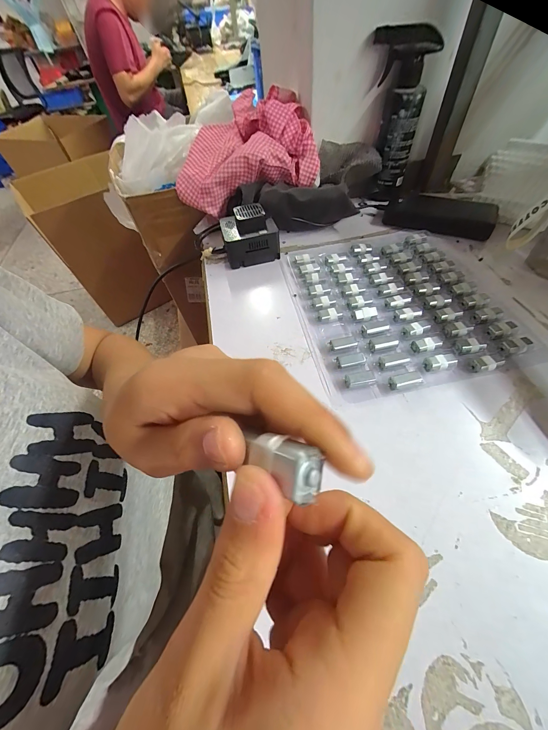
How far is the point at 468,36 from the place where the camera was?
1.205 feet

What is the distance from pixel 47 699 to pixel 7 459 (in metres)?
0.120

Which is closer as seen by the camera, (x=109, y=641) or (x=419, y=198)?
(x=109, y=641)

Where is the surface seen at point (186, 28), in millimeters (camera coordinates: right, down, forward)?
(-574, -2195, 1804)

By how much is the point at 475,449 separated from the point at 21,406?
1.121 feet

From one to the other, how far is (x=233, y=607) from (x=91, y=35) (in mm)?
2191

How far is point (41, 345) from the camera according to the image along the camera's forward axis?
228 millimetres

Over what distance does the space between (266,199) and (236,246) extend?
10.5cm

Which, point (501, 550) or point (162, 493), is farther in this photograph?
point (162, 493)

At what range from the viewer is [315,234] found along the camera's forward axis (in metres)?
0.456

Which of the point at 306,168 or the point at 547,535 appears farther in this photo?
the point at 306,168

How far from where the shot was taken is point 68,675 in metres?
0.146

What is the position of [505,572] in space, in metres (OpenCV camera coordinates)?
(0.160, 0.143, 0.191)

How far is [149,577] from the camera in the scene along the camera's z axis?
24.2 cm

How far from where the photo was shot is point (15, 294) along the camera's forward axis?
22.4cm

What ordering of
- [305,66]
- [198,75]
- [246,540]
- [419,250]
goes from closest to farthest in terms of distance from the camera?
[246,540]
[419,250]
[305,66]
[198,75]

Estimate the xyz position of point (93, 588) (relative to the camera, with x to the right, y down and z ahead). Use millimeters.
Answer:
(-111, 137, 170)

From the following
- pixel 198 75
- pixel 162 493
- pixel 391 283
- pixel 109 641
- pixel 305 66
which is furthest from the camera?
pixel 198 75

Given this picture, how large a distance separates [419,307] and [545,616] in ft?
0.896

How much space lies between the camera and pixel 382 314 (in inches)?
13.09

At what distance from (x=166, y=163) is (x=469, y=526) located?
654mm

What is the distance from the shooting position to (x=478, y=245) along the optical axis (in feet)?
1.328

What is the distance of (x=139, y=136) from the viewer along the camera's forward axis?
21.94 inches
